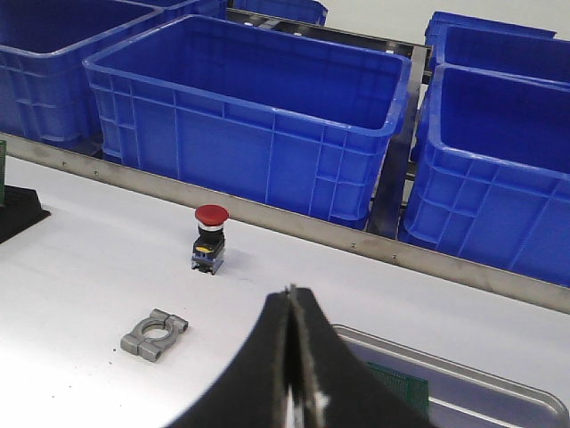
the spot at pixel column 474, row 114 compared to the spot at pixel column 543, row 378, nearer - the spot at pixel column 543, row 378
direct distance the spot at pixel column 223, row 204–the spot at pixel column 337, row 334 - 0.56 metres
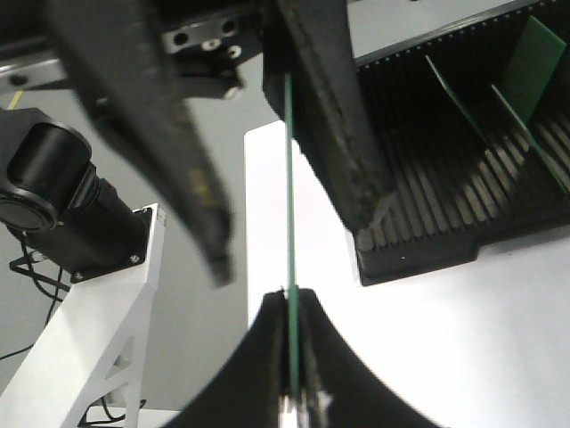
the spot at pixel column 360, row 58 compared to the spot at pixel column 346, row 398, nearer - the spot at pixel column 346, row 398
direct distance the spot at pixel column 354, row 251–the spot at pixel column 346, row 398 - 0.33 metres
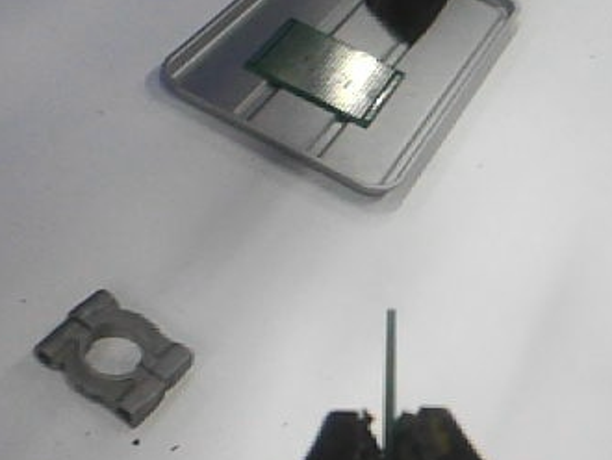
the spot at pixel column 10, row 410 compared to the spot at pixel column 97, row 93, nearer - the spot at pixel column 10, row 410
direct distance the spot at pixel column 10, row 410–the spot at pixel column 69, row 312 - 0.05 metres
